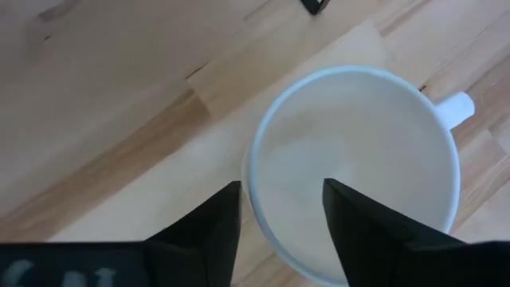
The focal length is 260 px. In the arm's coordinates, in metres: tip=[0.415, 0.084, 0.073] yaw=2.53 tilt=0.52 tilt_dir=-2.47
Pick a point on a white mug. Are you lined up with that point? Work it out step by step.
White mug: pixel (353, 128)
Going straight down, the gripper lands at: (260, 189)
Offset right in the image ≈ 0.050 m
Offset up in the image ≈ 0.035 m
Image right, in the arm's axes = (cos(yaw), sin(yaw)) = (cos(2.53), sin(2.53)) = (-0.819, 0.574)
Image up, in the arm's axes = (-sin(yaw), cos(yaw)) = (-0.574, -0.819)
Move = offset right · image right + offset up · image up = 0.050 · (-0.819, 0.574) + 0.035 · (-0.574, -0.819) = (-0.061, 0.000) m
New position = tip + move = (0.415, 0.084) + (-0.061, 0.000) = (0.354, 0.084) m
Length of the move = √((-0.061)² + 0.000²) = 0.061 m
Lined up (within 0.02 m)? 0.061 ≥ 0.02, so no
